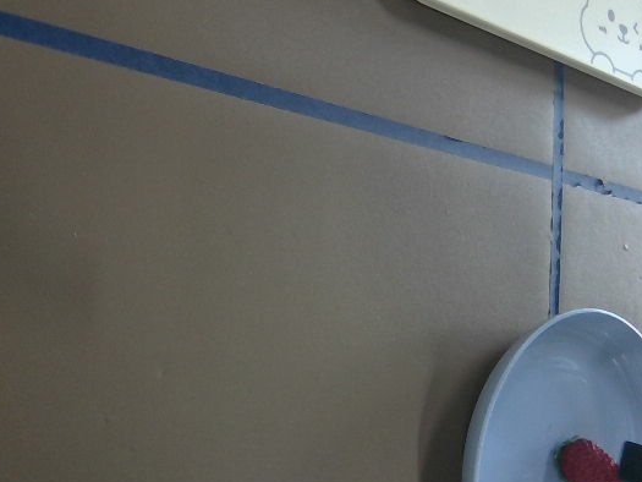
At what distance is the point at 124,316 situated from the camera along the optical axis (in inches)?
9.17

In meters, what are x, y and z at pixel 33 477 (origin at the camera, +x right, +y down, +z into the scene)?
(-0.110, 0.091, 0.211)

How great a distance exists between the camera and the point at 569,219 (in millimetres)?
393

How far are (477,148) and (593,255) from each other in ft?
0.42

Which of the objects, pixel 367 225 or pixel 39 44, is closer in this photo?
pixel 39 44

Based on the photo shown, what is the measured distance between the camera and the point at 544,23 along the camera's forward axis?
0.39 metres

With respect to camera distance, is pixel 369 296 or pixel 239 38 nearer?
pixel 239 38

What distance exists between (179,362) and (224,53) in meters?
0.14

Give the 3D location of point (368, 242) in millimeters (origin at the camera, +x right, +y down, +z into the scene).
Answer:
(25, 1, 303)

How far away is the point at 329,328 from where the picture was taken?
286 millimetres

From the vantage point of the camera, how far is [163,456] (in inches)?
9.35

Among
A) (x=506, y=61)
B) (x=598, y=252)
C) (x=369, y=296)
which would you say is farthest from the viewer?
(x=598, y=252)

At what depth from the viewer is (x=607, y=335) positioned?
379 millimetres

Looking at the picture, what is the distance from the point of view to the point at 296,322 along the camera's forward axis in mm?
276

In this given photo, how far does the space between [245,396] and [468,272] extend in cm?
15.6

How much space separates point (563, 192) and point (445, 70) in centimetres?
12.3

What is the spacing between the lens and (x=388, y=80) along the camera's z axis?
0.32 meters

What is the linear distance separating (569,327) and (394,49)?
19.9cm

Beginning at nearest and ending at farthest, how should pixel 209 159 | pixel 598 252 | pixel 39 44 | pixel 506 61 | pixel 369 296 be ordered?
pixel 39 44 → pixel 209 159 → pixel 369 296 → pixel 506 61 → pixel 598 252

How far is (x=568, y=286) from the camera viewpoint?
0.39m

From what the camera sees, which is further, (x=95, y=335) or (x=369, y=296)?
(x=369, y=296)

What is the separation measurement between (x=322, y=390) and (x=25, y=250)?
0.494 ft

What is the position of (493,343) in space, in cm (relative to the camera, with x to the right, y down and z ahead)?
(10.4, 6.2, 34.7)
